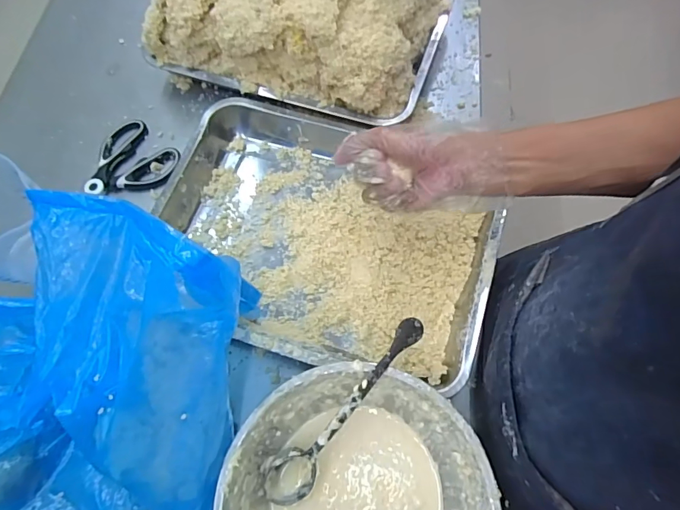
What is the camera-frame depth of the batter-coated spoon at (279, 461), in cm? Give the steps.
Opposite edges: (423, 332), (266, 495)
Actual size across the view ≈ 21.2 cm
Apparent size = √((423 - 266)² + (495 - 332)²) = 226 px
Focal length ≈ 440 px
Distance = focal length × actual size / apparent size = 440 × 21.2 / 226 = 41.3 cm
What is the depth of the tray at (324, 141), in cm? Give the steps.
Opposite edges: (156, 199), (490, 286)
Actual size across the view ≈ 40.1 cm
Apparent size = √((490 - 156)² + (286 - 199)²) = 345 px
Distance = focal length × actual size / apparent size = 440 × 40.1 / 345 = 51.1 cm
